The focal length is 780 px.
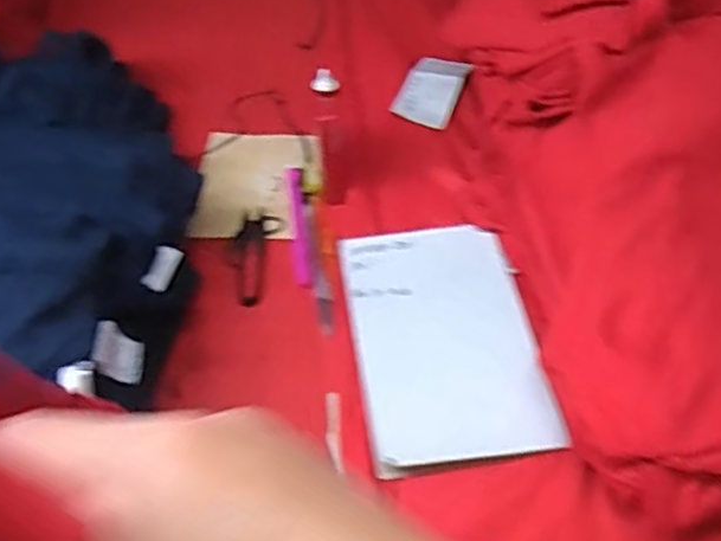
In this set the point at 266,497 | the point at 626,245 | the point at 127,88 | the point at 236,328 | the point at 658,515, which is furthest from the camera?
the point at 127,88

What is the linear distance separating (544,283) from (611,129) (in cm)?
12.8

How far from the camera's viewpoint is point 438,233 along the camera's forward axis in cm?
63.2

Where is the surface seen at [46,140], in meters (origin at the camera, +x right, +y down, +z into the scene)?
(-0.232, -0.098, 0.584)

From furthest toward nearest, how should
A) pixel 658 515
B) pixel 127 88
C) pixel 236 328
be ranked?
pixel 127 88 > pixel 236 328 > pixel 658 515

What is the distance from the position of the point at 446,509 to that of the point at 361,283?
187 millimetres

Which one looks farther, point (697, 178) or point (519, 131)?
point (519, 131)

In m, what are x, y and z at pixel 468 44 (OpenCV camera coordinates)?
(0.095, -0.200, 0.668)

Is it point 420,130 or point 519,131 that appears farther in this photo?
point 420,130

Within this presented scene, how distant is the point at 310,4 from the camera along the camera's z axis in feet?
2.796

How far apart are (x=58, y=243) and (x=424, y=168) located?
1.064 ft

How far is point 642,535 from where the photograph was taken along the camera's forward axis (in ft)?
1.561

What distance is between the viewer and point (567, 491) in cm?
49.1

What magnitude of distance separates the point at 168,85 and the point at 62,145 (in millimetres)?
186

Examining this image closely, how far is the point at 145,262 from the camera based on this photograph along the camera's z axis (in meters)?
0.534

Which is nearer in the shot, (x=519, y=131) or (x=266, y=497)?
(x=266, y=497)

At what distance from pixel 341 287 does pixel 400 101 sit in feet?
0.725

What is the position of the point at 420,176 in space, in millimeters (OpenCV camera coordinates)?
(53, -83, 672)

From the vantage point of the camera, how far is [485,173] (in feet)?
2.192

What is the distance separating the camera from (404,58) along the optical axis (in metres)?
0.792

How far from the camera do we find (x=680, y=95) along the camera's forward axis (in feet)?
1.846

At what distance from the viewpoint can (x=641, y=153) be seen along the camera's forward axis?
0.556 meters

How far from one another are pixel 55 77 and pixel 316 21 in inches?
11.63
